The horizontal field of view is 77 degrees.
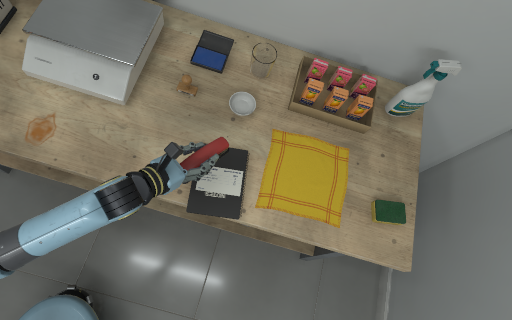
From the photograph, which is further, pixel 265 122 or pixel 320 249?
pixel 320 249

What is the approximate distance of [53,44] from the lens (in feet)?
3.004

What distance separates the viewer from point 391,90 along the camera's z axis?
116.1 cm

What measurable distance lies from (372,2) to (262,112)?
17.54 inches

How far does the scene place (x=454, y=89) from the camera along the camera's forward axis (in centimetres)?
114.5

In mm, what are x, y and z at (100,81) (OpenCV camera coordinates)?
(-447, -226, 930)

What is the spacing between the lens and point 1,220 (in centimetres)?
162.8

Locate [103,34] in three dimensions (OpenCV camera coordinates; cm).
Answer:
(-43.8, -36.0, 92.9)

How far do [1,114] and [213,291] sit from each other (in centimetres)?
121.8

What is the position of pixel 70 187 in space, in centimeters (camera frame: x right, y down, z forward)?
(-99.4, 14.7, 173.4)

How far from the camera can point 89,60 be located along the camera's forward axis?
92.0 cm

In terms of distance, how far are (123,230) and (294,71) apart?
122.1 centimetres

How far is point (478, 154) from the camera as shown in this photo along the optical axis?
1.392 metres

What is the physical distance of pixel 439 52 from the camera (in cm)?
101.7

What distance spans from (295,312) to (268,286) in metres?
0.192

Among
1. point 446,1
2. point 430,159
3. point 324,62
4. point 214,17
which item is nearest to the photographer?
point 446,1

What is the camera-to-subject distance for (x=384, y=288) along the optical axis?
5.767 feet

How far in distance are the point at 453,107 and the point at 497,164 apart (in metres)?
0.299

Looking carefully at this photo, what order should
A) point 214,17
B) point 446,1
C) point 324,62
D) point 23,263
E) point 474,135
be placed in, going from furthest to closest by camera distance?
point 474,135 > point 214,17 > point 324,62 > point 446,1 > point 23,263

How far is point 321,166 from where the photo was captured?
1.014 metres

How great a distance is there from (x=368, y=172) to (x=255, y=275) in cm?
97.7

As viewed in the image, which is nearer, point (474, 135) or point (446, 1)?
point (446, 1)
